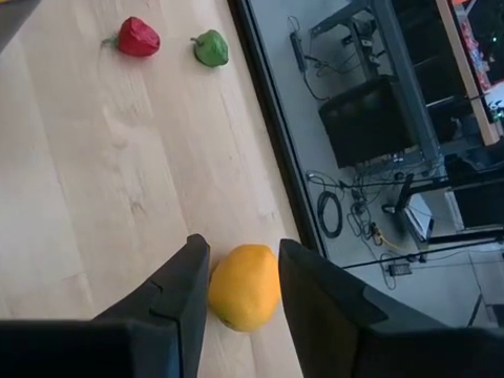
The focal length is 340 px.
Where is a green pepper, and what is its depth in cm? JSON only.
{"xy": [210, 47], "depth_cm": 33.9}
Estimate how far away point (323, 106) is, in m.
2.397
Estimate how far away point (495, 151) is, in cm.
247.6
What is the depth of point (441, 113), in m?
2.188
